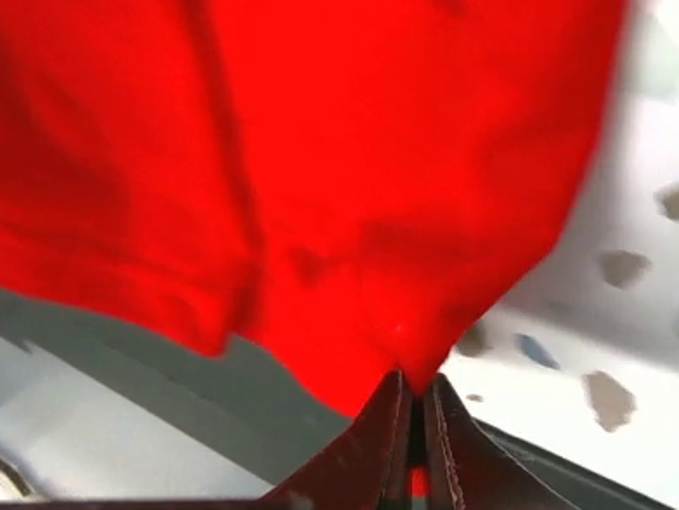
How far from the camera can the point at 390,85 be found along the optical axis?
0.135 meters

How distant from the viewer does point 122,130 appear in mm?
194

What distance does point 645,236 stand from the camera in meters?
0.124

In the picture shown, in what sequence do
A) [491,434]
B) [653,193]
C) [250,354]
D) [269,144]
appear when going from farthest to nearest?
[250,354] > [491,434] > [269,144] > [653,193]

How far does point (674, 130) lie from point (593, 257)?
1.31 inches

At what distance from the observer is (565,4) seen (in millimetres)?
105

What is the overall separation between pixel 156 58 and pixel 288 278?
6.3 cm

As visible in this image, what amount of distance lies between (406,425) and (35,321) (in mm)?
314

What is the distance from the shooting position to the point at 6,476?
0.736 m

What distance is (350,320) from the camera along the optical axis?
176 mm

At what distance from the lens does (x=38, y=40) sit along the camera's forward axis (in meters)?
0.195

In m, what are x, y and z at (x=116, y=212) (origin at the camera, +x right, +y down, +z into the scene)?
(-0.063, -0.012, 0.205)

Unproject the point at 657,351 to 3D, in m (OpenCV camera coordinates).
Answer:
(0.068, 0.020, 0.137)

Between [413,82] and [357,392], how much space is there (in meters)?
0.091

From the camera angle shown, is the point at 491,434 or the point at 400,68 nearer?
the point at 400,68

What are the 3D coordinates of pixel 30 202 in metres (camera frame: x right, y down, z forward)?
(-0.086, -0.014, 0.203)

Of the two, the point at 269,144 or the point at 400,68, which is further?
the point at 269,144

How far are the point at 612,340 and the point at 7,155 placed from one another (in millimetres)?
170

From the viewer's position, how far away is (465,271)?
0.463ft

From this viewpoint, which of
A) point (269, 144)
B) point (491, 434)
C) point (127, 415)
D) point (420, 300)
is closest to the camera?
point (420, 300)

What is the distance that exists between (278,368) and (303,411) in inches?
0.80

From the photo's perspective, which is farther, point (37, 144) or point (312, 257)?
point (37, 144)

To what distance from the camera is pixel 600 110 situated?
11.3 cm
